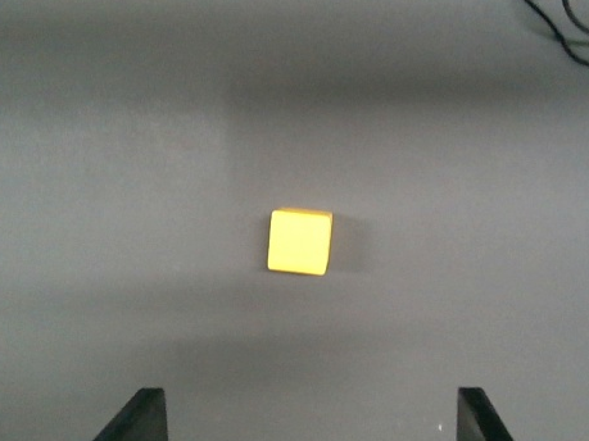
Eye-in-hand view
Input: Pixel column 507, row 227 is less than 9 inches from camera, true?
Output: No
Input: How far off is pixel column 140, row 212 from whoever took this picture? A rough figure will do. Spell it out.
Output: Nineteen inches
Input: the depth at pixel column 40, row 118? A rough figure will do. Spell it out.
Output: Nineteen inches
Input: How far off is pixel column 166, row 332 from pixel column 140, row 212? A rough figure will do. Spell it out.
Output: Five inches
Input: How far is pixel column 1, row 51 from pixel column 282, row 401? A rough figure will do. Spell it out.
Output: Seventeen inches
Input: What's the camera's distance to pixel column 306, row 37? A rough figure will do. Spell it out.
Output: Eighteen inches
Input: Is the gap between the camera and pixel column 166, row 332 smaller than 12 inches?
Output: No
